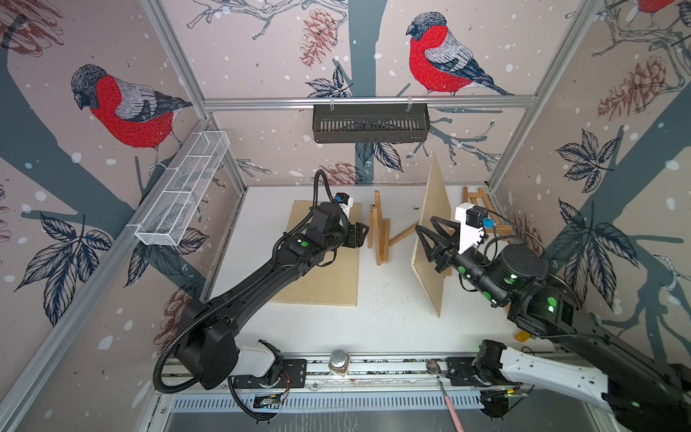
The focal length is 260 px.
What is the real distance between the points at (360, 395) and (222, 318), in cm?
50.6
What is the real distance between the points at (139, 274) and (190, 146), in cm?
41.2
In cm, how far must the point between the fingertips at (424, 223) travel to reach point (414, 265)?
11.7
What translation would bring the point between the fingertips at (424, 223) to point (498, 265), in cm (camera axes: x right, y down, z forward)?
7.8, 6.0, -15.5
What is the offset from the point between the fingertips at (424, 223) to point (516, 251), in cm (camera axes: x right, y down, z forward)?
10.5, 3.6, -15.9
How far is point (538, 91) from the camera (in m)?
0.91
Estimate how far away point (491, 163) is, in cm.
118.4
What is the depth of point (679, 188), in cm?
50.5
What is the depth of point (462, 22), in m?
1.23
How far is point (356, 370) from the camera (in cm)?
76.4
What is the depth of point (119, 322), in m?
0.64
